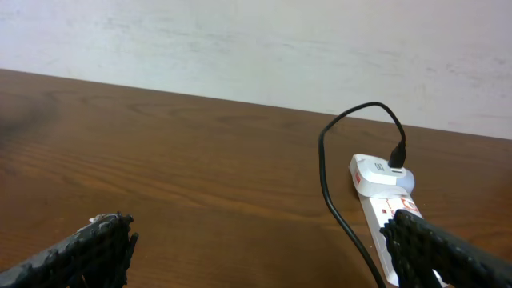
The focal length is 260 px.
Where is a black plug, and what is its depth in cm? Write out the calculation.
Pixel: (398, 154)
Endpoints: (394, 167), (402, 142)
Size in pixels = √((402 - 394)² + (167 - 142)²) = 26 px
Actual size ≈ 3.4 cm
Depth = focal length × actual size / size in pixels = 260 × 3.4 / 26 = 34.0 cm
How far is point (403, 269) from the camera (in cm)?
8.0
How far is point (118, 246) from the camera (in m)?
0.088
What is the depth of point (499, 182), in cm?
42.2
